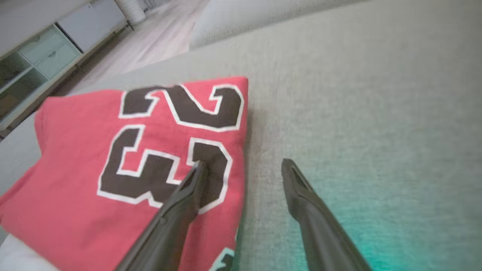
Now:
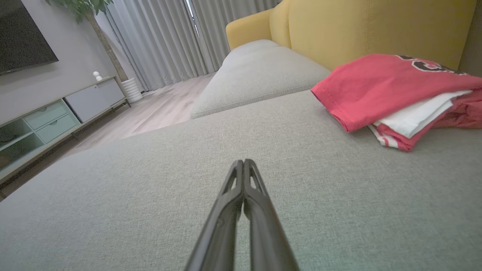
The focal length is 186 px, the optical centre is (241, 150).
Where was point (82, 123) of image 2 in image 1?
[83, 53]
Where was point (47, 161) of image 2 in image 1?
hidden
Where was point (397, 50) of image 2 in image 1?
out of view
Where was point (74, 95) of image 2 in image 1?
[67, 18]
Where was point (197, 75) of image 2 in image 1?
out of view
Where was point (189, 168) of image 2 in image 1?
hidden
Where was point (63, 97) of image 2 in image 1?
[55, 22]
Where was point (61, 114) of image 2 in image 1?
[57, 44]
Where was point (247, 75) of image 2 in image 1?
out of view
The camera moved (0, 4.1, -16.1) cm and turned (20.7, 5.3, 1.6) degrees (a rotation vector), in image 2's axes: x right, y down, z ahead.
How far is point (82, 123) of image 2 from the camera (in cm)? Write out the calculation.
In image 1: (83, 53)
Lens distortion: too large to triangulate
Estimated depth ≈ 203.6 cm
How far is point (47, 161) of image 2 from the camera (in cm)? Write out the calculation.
In image 1: hidden, so can't triangulate
Estimated depth ≈ 174.0 cm
